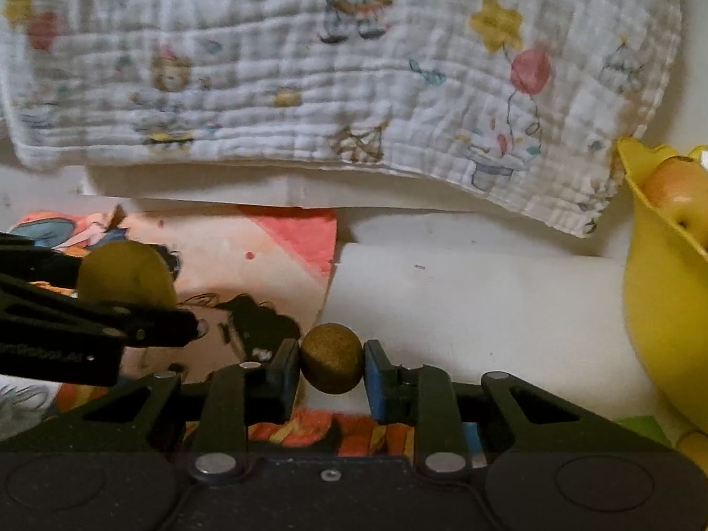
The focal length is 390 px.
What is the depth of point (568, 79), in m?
0.168
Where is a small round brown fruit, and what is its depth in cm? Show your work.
Pixel: (331, 347)
Opposite edges: (331, 323), (331, 394)
Size in pixels = 394 - 323 = 71 px
Real size ≈ 2.6 cm
Distance from the camera = focal length × real size / size in pixels = 390 × 2.6 / 71 = 14.3 cm
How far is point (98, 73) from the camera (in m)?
0.205
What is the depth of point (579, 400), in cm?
16.3
